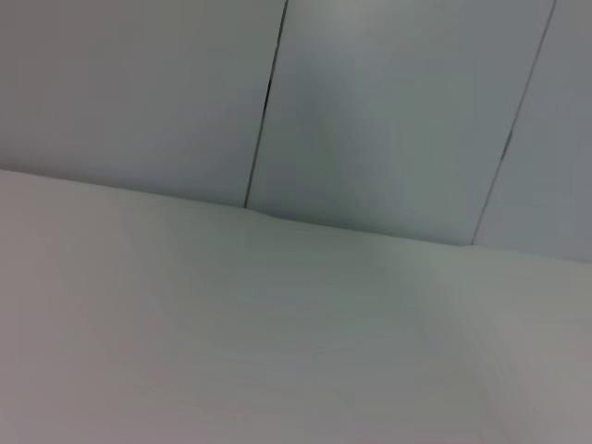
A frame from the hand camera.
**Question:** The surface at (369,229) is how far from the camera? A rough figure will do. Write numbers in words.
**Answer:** Ninety-one centimetres.

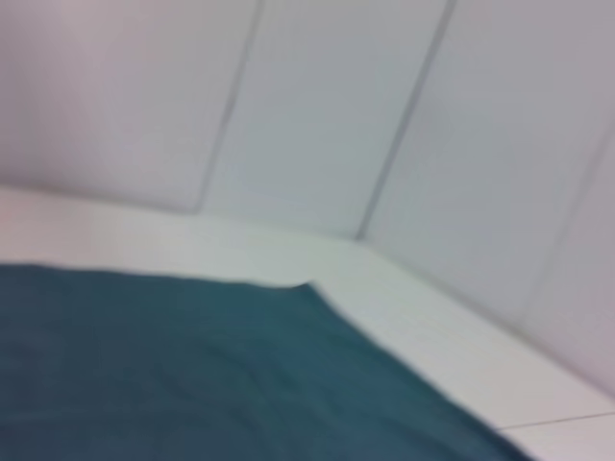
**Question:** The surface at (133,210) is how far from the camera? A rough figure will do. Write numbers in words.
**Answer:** Ninety-two centimetres.

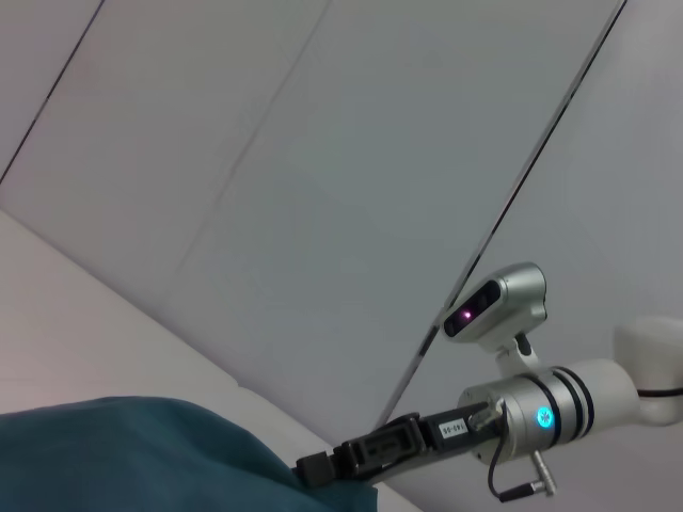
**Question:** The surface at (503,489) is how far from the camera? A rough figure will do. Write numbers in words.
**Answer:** Seventy-seven centimetres.

